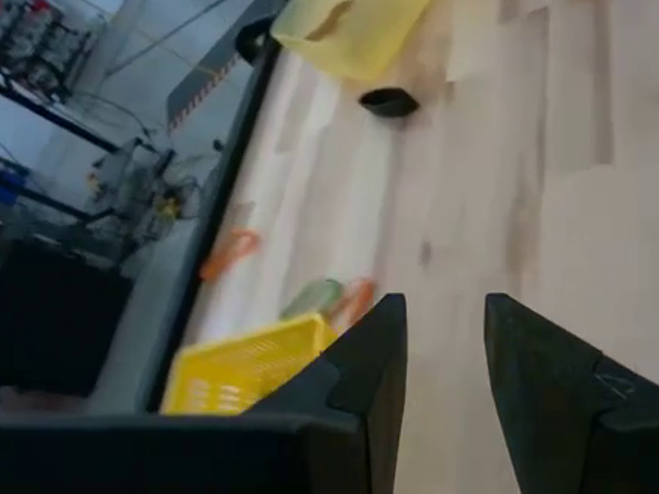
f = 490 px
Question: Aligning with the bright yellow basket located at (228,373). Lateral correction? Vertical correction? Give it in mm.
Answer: left: 144 millimeters / down: 177 millimeters

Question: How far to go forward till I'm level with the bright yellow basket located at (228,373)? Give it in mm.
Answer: 216 millimeters

